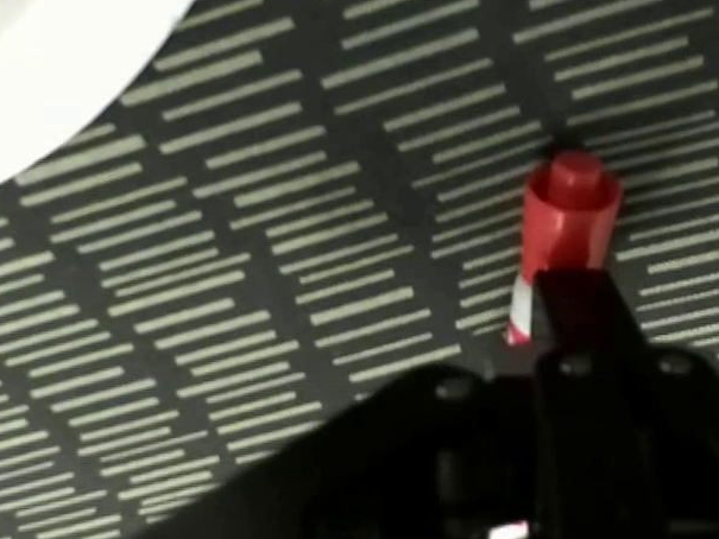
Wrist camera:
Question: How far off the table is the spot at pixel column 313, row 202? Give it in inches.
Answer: It's 0.0 inches up.

